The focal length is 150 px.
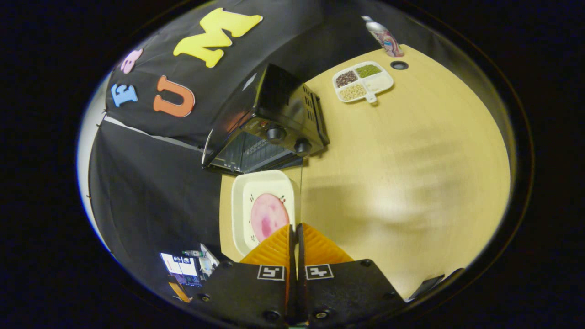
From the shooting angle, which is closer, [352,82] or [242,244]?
[242,244]

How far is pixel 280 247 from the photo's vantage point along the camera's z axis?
97mm

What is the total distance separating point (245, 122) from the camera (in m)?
0.23

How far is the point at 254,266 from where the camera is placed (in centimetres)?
6.2

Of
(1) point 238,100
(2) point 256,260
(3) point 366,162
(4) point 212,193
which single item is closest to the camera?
(2) point 256,260

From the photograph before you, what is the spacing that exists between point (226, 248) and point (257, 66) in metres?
0.99

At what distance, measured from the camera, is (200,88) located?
51.1cm

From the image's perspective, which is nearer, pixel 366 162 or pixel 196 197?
pixel 366 162

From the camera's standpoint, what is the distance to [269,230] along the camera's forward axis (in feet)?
0.55

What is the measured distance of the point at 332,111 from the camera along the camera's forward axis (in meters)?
0.37

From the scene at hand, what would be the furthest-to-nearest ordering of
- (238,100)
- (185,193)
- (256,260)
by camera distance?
(185,193)
(238,100)
(256,260)

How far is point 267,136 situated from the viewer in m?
0.26

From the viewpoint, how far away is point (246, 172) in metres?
0.50

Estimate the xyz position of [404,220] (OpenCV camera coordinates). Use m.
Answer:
(0.190, 0.103, 0.185)

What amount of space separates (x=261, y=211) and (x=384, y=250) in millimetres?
231

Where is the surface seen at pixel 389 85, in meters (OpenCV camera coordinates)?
(0.227, -0.221, 0.242)

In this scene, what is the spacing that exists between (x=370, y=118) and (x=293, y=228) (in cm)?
29.9

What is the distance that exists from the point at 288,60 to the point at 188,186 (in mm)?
1099

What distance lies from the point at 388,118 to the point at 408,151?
0.309 ft

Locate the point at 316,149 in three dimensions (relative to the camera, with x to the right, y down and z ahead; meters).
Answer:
(0.052, -0.046, 0.327)

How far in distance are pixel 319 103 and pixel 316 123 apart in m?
0.14

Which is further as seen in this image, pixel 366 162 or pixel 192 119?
pixel 192 119

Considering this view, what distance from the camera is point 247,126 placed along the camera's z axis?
0.769 ft
